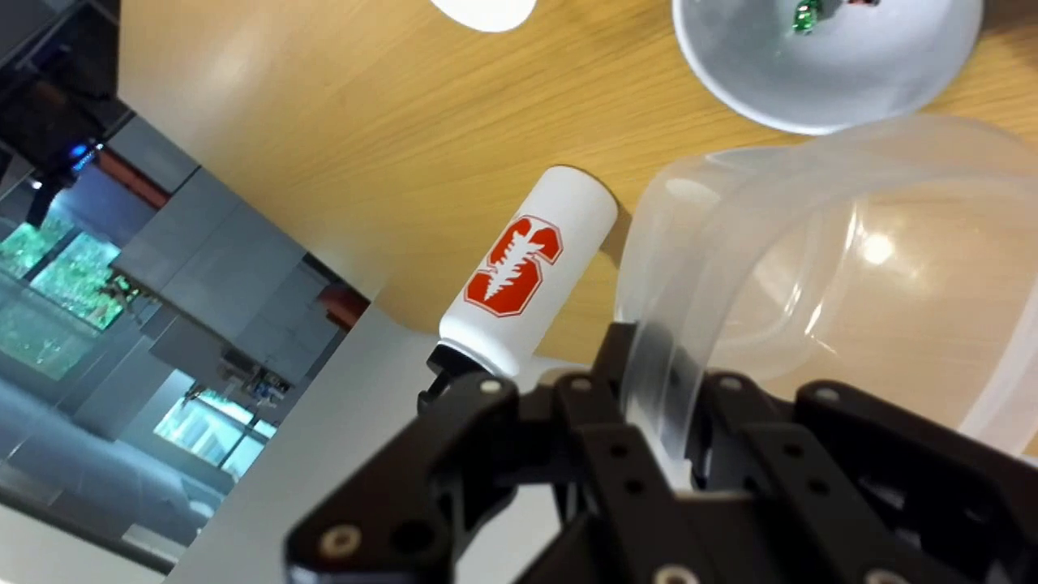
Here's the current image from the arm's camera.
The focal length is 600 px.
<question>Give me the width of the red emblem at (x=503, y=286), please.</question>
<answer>58 mm.</answer>
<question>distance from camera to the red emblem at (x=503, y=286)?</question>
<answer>528 mm.</answer>
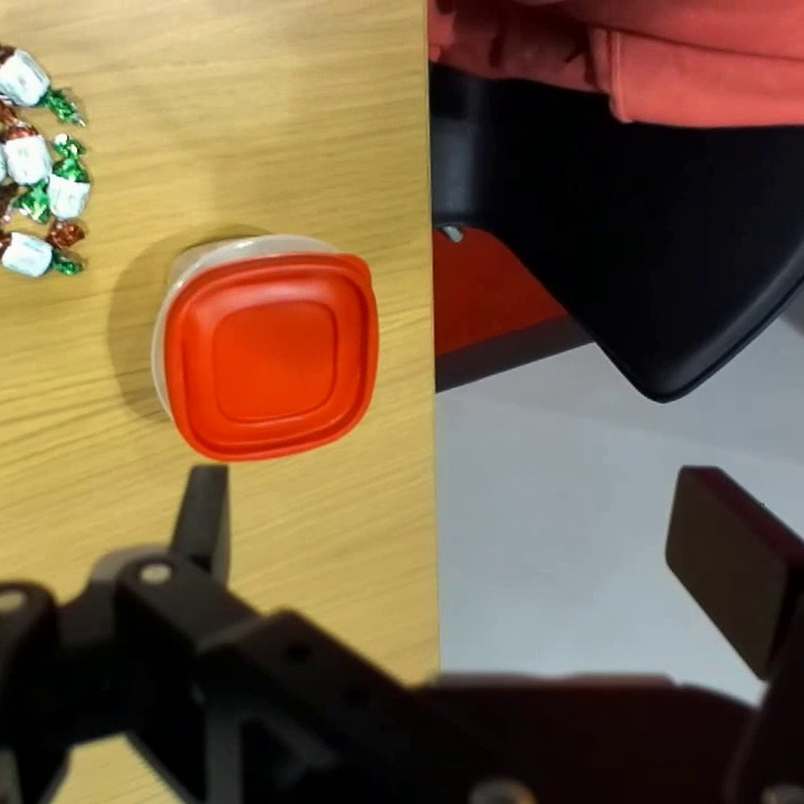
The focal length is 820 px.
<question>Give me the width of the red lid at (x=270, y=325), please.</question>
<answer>114 mm.</answer>
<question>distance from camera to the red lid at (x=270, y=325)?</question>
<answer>422 mm.</answer>
